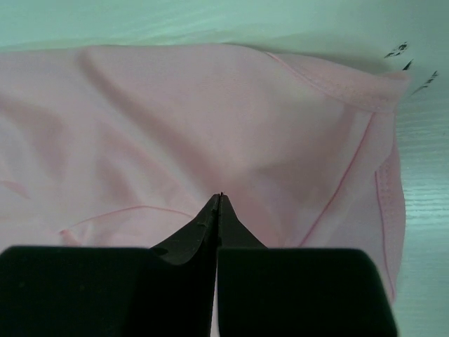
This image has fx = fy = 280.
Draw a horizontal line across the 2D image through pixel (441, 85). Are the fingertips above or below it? below
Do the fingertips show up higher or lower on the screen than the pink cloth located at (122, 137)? lower
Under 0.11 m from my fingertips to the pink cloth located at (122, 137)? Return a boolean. true
